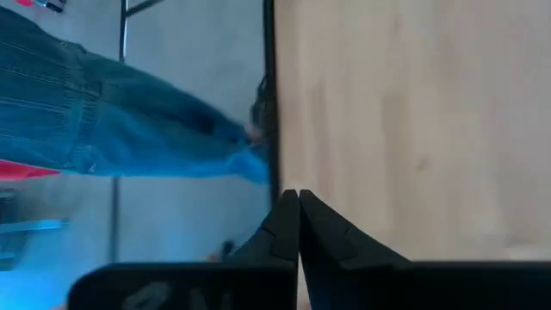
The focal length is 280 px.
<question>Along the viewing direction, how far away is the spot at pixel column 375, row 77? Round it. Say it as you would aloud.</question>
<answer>forty-eight centimetres</answer>
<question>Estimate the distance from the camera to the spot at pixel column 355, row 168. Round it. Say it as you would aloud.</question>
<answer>forty-eight centimetres</answer>
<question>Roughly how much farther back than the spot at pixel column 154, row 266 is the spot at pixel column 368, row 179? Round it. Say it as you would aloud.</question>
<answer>forty-three centimetres</answer>
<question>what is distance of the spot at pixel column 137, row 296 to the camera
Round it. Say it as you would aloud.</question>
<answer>three centimetres</answer>
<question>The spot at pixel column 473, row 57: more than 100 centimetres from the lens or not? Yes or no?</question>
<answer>no</answer>
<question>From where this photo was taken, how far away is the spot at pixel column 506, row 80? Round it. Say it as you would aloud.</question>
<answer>forty centimetres</answer>
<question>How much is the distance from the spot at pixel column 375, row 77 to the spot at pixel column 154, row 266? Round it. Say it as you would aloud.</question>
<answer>fifty-one centimetres</answer>
